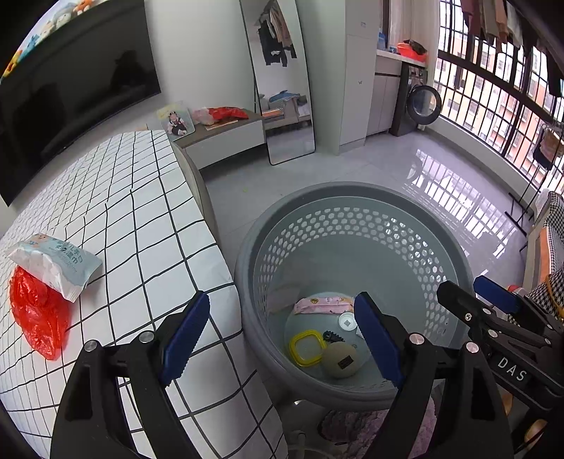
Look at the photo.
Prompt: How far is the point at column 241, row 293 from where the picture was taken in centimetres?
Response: 17.7

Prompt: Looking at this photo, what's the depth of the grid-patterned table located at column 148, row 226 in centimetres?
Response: 20.4

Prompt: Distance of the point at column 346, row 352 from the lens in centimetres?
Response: 32.4

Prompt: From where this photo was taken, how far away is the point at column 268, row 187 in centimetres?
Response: 137.5

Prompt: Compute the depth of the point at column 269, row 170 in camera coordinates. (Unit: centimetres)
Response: 149.8

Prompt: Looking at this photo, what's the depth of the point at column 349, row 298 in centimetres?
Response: 42.5

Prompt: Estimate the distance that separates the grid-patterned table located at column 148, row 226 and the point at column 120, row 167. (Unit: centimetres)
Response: 22.4

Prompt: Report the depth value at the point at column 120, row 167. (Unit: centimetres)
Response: 30.8

